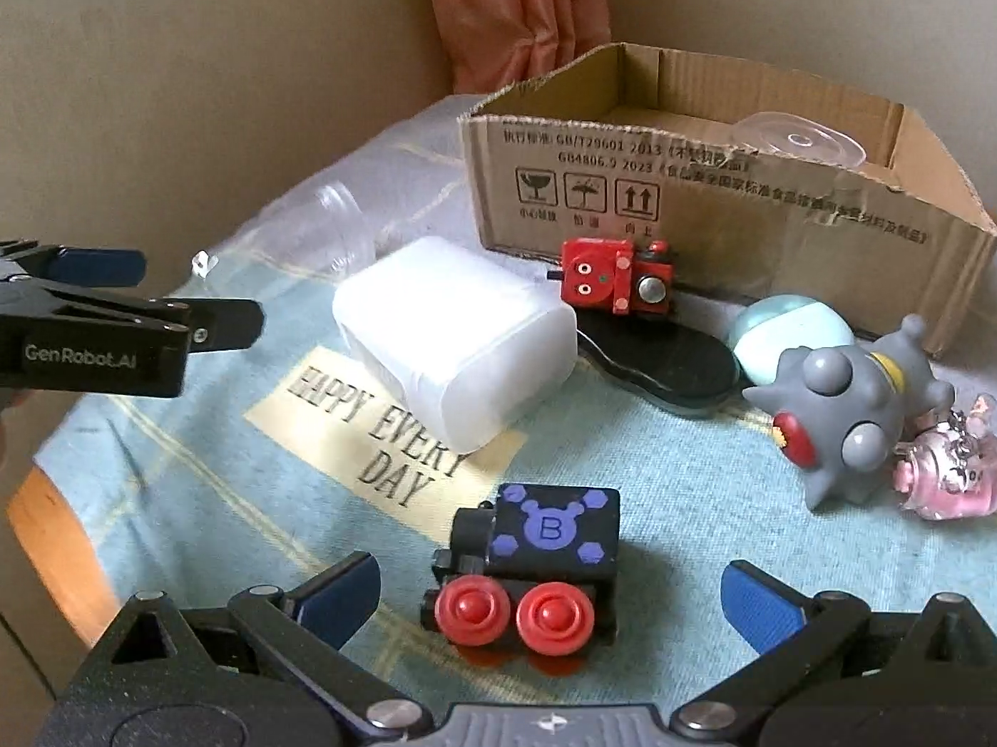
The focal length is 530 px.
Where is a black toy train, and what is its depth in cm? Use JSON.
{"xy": [525, 573], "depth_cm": 13.7}
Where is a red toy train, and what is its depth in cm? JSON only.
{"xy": [604, 274], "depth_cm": 19.9}
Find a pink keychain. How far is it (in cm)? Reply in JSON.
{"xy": [953, 474], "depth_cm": 14.7}
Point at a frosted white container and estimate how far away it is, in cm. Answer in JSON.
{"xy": [465, 341], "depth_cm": 17.0}
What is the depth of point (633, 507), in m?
0.178
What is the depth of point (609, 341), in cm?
21.0
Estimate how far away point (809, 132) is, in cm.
24.4
